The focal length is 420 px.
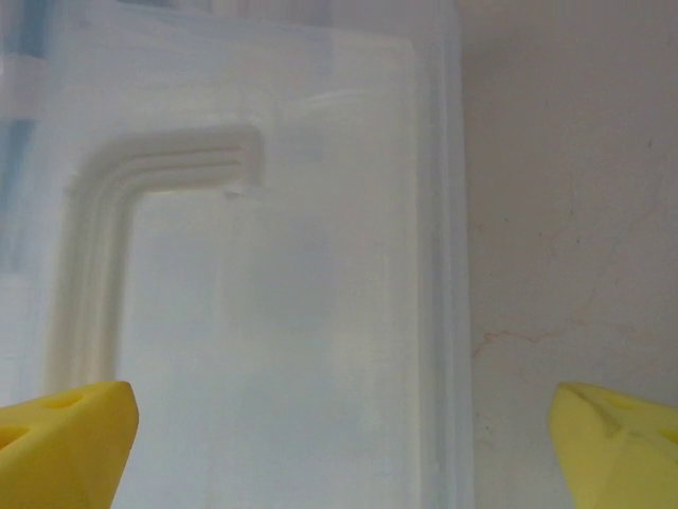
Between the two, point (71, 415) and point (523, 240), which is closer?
point (71, 415)

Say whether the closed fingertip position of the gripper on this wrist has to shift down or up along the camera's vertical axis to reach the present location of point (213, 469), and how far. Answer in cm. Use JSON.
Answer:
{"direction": "down", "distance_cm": 6.2}

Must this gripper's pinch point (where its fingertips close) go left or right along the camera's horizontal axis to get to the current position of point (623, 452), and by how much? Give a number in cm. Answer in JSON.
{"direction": "right", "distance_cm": 4.9}

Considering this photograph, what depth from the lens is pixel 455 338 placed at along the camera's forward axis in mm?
163

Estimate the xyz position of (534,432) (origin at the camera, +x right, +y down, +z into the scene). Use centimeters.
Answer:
(6.4, 5.7, 13.3)

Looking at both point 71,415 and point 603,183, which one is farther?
point 603,183

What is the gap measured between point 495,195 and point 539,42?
53 mm

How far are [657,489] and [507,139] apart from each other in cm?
11.8

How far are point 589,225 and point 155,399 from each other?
19.3cm

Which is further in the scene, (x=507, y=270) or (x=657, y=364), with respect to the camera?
(x=507, y=270)

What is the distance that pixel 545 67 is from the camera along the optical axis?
0.455 feet

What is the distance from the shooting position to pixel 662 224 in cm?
10.4

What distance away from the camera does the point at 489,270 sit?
15.5cm

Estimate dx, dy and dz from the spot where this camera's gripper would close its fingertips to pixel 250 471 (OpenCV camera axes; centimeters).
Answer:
(-3.9, 6.1, 8.6)

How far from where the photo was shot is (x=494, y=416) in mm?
149

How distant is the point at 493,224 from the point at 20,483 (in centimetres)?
14.8

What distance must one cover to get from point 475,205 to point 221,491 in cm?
16.4

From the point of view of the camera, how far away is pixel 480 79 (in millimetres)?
166

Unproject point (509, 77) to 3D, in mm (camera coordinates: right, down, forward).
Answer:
(63, -65, 152)

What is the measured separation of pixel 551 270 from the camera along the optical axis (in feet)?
0.432

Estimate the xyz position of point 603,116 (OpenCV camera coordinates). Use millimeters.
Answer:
(77, -40, 119)

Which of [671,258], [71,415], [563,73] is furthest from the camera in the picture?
[563,73]

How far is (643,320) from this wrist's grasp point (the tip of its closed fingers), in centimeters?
8.0

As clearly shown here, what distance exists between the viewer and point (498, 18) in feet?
0.524

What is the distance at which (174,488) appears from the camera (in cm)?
18.9

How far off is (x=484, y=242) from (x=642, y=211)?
0.056 m

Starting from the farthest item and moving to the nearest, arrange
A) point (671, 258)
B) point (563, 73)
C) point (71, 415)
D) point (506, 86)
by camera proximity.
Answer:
1. point (506, 86)
2. point (563, 73)
3. point (671, 258)
4. point (71, 415)
